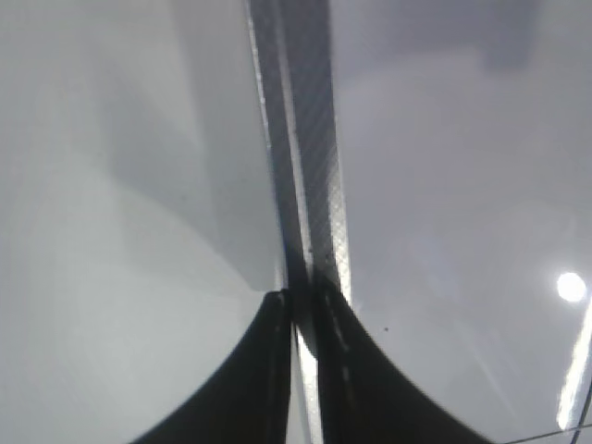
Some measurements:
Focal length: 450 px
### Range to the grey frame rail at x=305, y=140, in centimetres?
roughly 12.1 cm

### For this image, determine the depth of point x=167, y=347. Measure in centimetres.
roughly 14.1 cm

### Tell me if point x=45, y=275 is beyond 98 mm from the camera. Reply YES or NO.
YES

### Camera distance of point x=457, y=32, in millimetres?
roughly 112 mm

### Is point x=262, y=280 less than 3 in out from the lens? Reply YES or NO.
NO

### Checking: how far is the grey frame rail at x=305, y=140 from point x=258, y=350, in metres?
roughly 0.057 m

